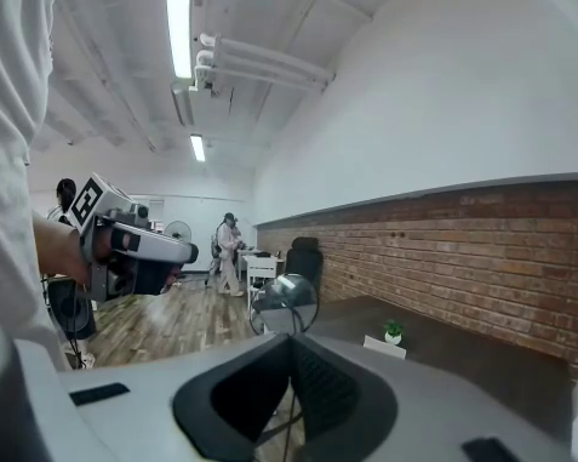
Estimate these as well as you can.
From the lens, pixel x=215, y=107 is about 222.5 centimetres away.
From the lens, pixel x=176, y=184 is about 485.1 centimetres away.
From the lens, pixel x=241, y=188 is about 537.1 centimetres away.
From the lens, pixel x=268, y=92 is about 235.2 centimetres away.
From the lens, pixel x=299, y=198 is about 226.2 centimetres away.
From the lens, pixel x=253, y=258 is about 242.4 centimetres away.
